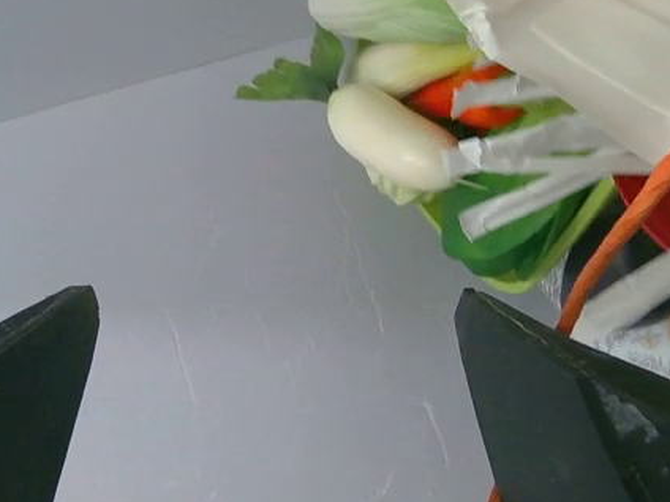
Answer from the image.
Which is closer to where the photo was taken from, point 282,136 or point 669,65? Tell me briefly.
Point 669,65 is closer to the camera.
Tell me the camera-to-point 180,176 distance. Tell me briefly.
Roughly 63.4 cm.
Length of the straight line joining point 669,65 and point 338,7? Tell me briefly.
Approximately 35.0 cm.
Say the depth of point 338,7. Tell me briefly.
Roughly 43.5 cm from the viewpoint.
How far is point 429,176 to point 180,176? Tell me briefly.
Straight line: 29.7 cm.
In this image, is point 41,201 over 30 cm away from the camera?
yes
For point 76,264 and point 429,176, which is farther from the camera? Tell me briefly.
Point 76,264, by depth.
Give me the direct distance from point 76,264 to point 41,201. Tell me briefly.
Around 8.0 cm.
